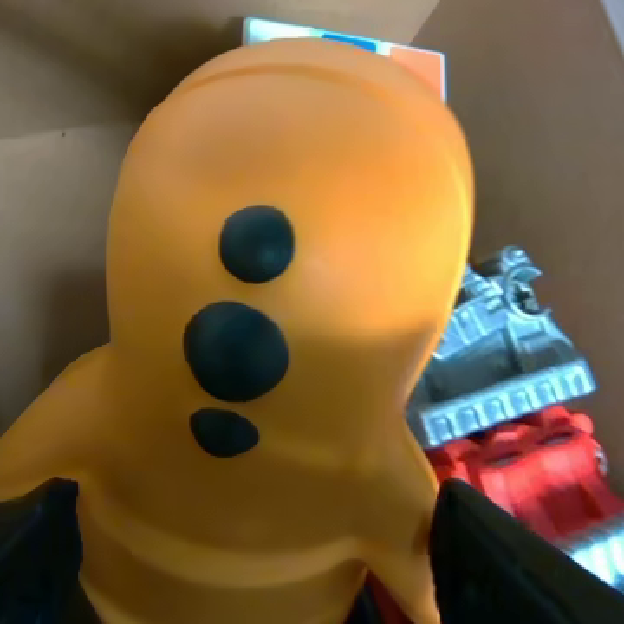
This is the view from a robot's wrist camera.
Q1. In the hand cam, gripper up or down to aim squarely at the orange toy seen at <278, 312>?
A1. Up

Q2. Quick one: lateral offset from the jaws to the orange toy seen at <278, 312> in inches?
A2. 0.2 inches to the right

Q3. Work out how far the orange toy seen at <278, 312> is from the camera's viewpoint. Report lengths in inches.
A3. 3.2 inches

